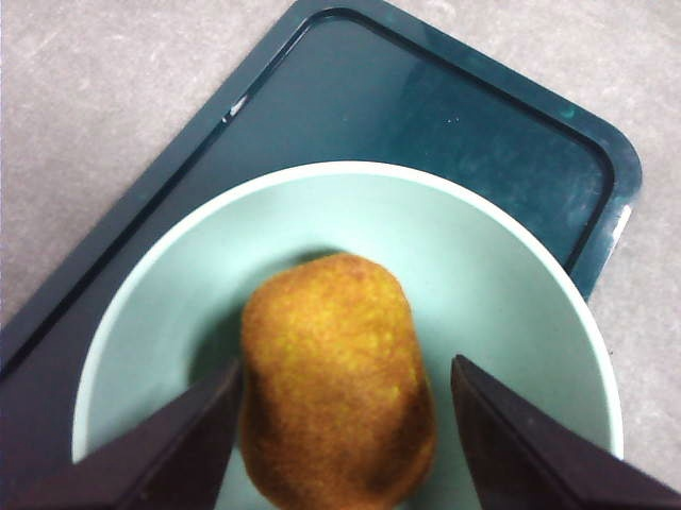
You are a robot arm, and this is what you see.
Query: Let me know the depth of the spot at pixel (466,367). In centimetres, please. No need to be exact.
Result: 11 cm from the camera.
Query: i need the depth for the spot at pixel (32,410)
In centimetres, please. No need to be exact.
Result: I'd estimate 16 cm.
Query: Compute the depth of the spot at pixel (193,142) in camera coordinates. In centimetres, please. No need to be exact.
Result: Depth: 19 cm.
Query: How far apart are the spot at pixel (525,254) and the spot at pixel (466,367) in real space, point to point, in centimetres? No need to be exact.
Result: It comes to 3 cm.
Query: How far does the camera sit from the spot at pixel (525,254), in centimetres? No need to be exact.
Result: Roughly 12 cm from the viewpoint.
